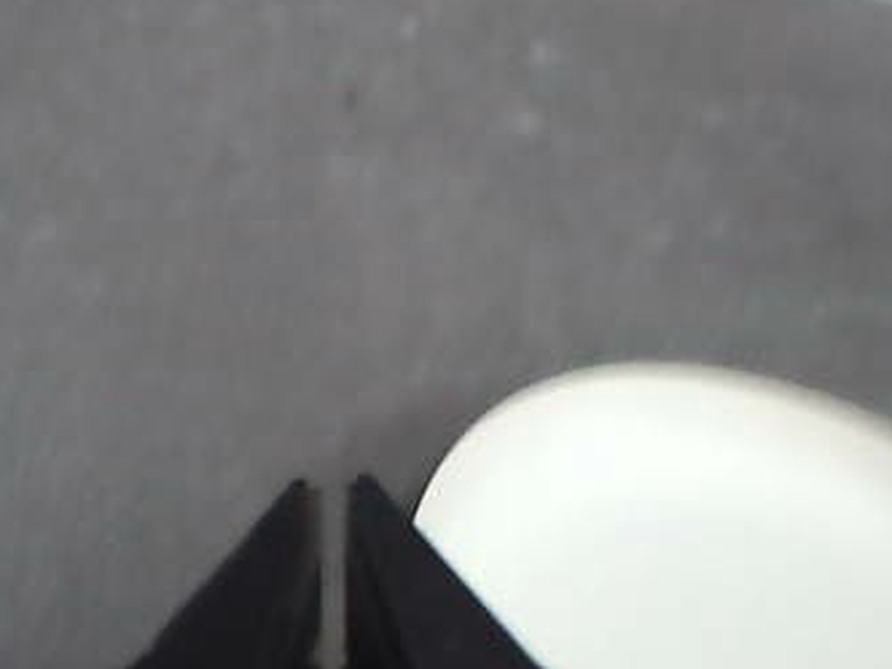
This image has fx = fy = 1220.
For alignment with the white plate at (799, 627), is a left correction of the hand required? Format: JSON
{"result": false}

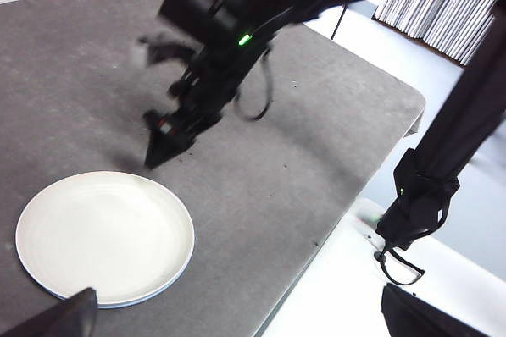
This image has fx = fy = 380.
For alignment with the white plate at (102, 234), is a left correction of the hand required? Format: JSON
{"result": true}

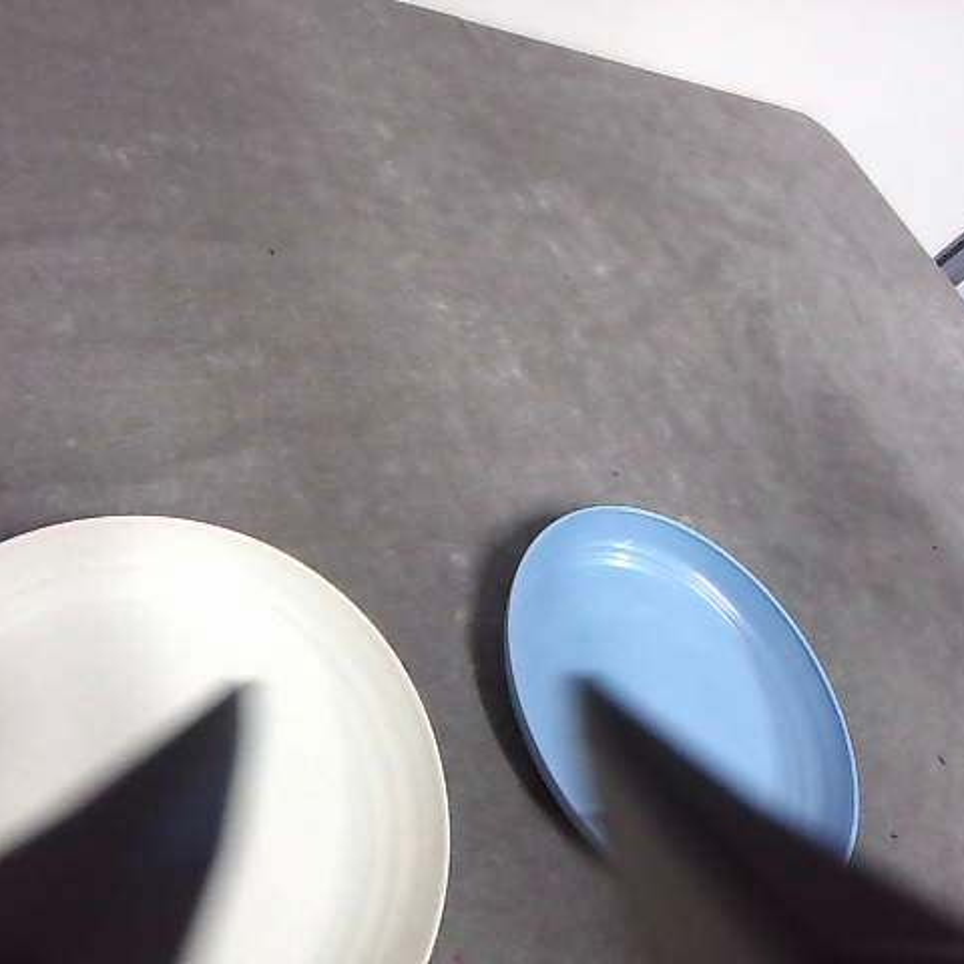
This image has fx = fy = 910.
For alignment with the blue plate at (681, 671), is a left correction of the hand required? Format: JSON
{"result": false}

